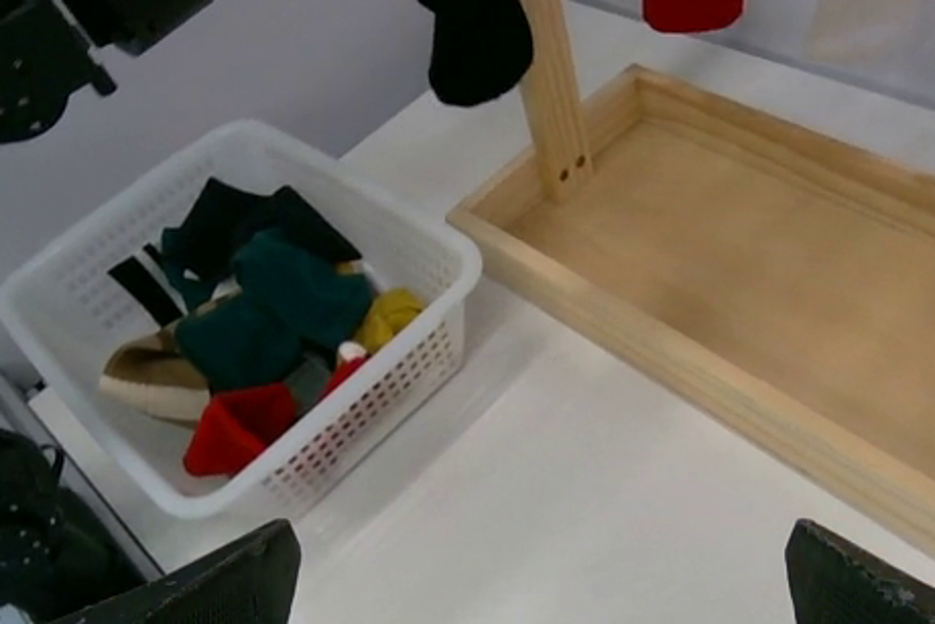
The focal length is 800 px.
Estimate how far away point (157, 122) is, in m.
0.741
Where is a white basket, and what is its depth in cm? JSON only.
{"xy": [68, 316], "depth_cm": 65.9}
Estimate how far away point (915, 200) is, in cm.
58.6
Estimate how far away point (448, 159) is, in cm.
78.0
